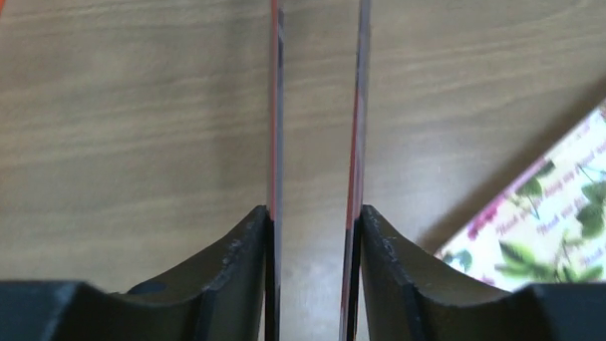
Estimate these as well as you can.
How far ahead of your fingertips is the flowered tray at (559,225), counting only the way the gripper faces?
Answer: 0.045 m
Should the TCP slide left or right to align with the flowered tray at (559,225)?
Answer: right
